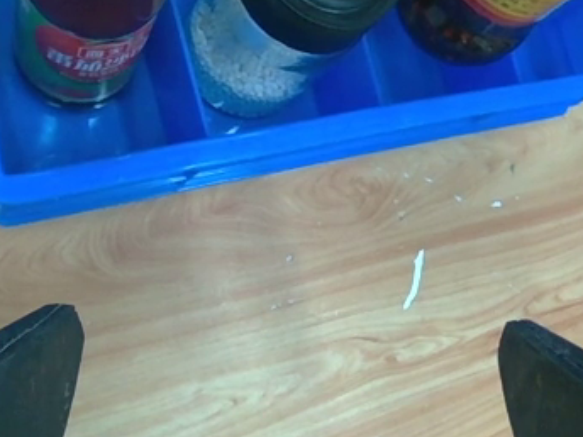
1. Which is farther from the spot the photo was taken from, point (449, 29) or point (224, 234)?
point (224, 234)
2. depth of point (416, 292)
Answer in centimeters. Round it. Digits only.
39
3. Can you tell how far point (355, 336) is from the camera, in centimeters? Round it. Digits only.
37
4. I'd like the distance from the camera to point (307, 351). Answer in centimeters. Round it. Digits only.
36
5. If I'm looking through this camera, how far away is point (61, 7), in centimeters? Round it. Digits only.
24
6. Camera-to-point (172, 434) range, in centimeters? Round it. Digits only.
33
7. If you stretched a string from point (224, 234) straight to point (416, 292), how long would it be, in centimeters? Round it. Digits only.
11
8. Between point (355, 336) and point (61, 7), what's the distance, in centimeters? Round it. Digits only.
21
